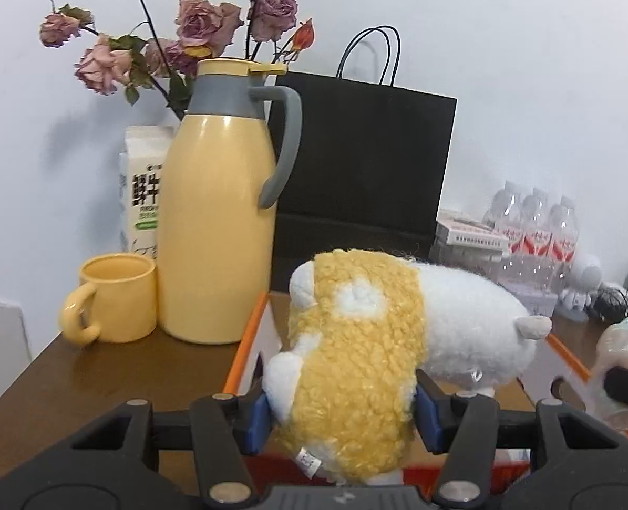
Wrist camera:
* **the spot at (x=16, y=181) ↔ the yellow thermos jug located at (x=220, y=236) distance:** 0.590 m
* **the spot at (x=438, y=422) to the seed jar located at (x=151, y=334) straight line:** not in the image
* **can see the yellow mug:** yes
